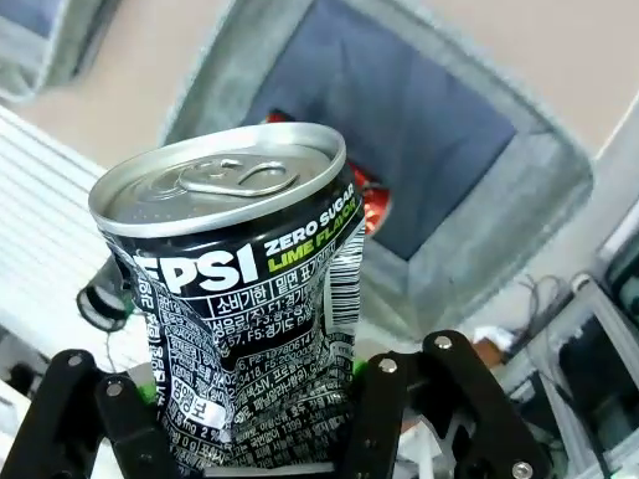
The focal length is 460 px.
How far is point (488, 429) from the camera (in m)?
0.08
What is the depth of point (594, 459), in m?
0.77
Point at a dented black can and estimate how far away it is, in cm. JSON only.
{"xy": [237, 290], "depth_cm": 9.8}
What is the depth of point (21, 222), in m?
0.68
